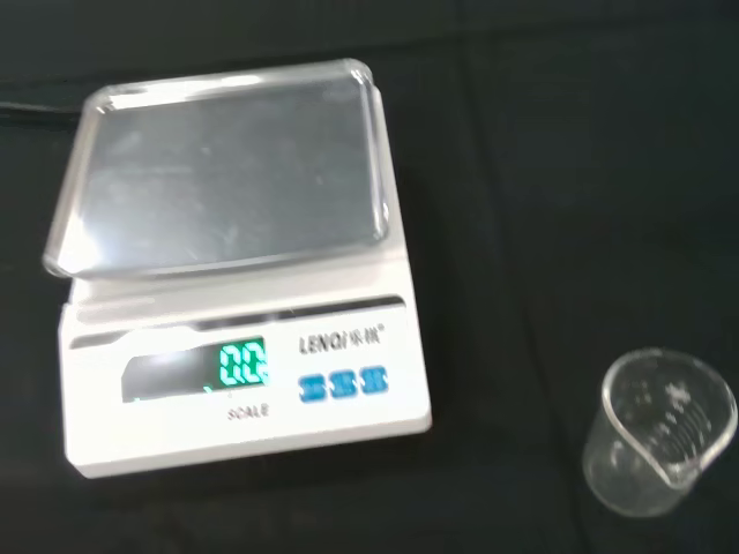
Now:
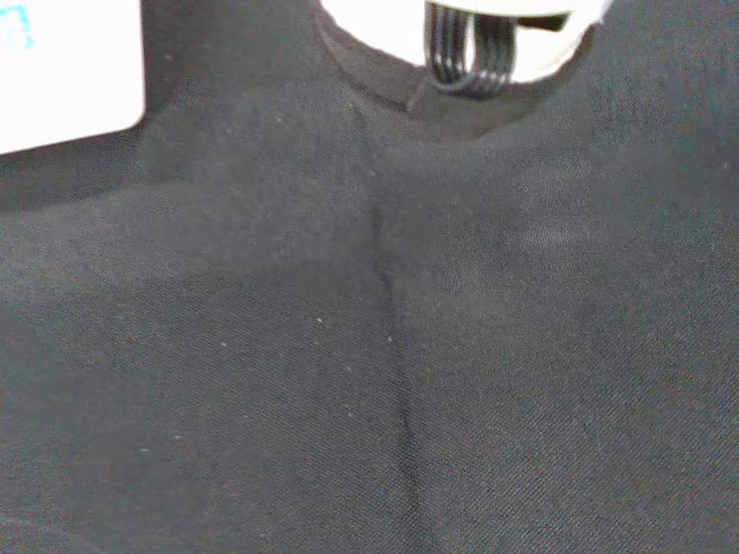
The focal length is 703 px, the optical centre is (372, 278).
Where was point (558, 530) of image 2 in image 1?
out of view
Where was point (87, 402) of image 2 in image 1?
out of view
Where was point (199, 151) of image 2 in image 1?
[461, 448]
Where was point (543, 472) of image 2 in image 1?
out of view
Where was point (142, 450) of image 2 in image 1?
out of view
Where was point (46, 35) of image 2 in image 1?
[392, 384]
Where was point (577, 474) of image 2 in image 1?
out of view
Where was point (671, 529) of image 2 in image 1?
out of view
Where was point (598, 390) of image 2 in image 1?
out of view
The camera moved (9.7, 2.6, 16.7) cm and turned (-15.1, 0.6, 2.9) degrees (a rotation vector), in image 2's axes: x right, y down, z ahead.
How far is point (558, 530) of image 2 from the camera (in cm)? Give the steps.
Same point in image 1: out of view, so can't triangulate
Depth by eye ≈ 16.8 cm
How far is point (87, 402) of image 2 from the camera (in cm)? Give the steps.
Same point in image 1: out of view, so can't triangulate
Depth by eye ≈ 19.0 cm
